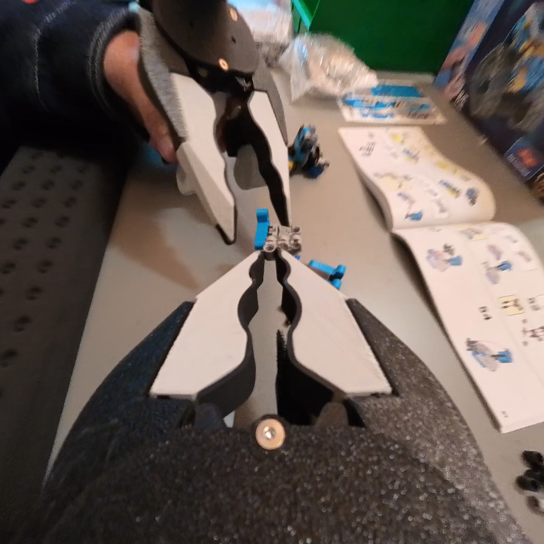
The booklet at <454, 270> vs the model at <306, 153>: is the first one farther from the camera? No
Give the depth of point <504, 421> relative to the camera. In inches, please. Roughly 6.7in
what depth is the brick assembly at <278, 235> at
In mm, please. Roughly 162mm
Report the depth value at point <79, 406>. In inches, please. Roughly 6.1in
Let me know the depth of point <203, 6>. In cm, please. Roughly 16.1cm
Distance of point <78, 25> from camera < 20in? Yes
